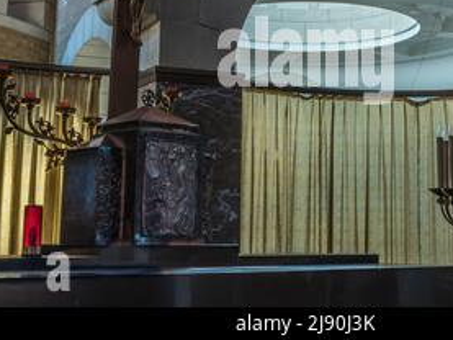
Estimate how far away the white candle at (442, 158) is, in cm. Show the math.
Edges: (442, 128), (441, 188)
Actual size: about 25.7 cm
Size in the image = sqrt((442 - 441)^2 + (188 - 128)^2) = 60 px
Focal length: about 910 px
Distance from the camera = focal length * actual size / size in the image = 910 * 25.7 / 60 = 389.8 cm
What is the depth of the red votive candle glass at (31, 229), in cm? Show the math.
Edges: (33, 204), (31, 254)
Actual size: about 26.9 cm
Size in the image = sqrt((33 - 31)^2 + (254 - 204)^2) = 50 px
Distance from the camera = focal length * actual size / size in the image = 910 * 26.9 / 50 = 489.6 cm
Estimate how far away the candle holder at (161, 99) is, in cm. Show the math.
Edges: (140, 96), (181, 96)
Actual size: about 25.7 cm
Size in the image = 181 - 140 = 41 px
Distance from the camera = focal length * actual size / size in the image = 910 * 25.7 / 41 = 570.4 cm
